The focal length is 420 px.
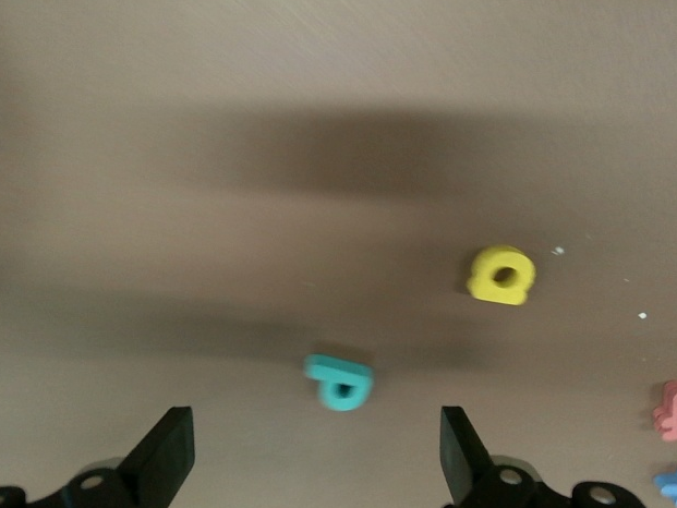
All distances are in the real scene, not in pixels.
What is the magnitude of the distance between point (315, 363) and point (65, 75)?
158 mm

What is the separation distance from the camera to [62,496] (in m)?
0.101

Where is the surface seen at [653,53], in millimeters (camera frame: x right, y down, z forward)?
(116, -73, 153)

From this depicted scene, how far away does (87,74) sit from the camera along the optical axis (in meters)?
0.160

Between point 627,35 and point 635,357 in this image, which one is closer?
point 627,35

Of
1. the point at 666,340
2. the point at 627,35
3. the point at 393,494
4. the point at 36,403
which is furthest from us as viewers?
the point at 393,494

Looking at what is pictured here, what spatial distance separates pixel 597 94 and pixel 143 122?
0.176m

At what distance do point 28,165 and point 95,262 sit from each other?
0.047 metres

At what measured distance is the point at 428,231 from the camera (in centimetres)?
18.2

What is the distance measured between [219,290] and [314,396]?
75 mm

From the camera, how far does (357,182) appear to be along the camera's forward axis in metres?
0.174

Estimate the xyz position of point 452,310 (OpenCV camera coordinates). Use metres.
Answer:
(0.054, 0.026, 0.198)

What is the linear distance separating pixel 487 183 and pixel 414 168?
31 millimetres

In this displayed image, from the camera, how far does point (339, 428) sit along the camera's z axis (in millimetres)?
228

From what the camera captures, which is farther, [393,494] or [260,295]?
[393,494]

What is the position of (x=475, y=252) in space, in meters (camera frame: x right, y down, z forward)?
(0.061, -0.001, 0.186)

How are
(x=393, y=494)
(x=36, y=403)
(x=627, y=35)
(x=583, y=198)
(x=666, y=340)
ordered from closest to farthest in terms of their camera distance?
(x=627, y=35)
(x=583, y=198)
(x=666, y=340)
(x=36, y=403)
(x=393, y=494)

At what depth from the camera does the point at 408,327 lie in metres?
0.202

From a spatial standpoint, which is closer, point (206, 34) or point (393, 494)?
point (206, 34)

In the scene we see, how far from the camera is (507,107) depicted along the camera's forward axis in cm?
16.1

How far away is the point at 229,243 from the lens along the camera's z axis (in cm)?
18.6

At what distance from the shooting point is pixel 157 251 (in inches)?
7.41

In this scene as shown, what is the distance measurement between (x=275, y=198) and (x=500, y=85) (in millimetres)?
99
